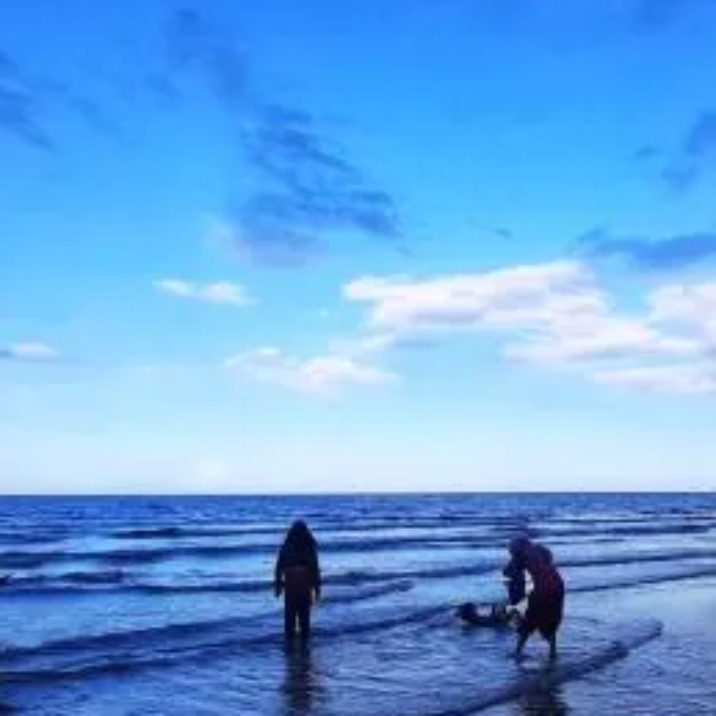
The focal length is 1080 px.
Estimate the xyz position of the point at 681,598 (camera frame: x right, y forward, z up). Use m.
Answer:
(7.53, 23.96, -5.64)

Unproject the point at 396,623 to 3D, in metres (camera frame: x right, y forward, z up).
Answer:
(0.72, 20.00, -5.06)

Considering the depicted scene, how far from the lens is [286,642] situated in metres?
17.0

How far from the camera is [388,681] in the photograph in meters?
13.9

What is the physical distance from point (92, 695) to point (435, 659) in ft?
15.8

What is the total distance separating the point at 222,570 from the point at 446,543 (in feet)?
52.8

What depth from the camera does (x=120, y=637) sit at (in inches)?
768

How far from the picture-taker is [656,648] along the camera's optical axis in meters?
16.0

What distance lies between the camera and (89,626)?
21.7 m

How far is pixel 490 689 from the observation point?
42.1 feet

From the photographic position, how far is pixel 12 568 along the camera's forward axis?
3849 cm

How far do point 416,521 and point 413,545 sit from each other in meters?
30.1

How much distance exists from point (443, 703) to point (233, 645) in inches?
248

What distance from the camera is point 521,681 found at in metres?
13.3

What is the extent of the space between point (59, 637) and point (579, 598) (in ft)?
37.4

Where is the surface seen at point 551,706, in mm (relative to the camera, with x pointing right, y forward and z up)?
(2174, 11660, -3970)

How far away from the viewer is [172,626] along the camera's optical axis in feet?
68.8

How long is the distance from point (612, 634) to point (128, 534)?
1834 inches
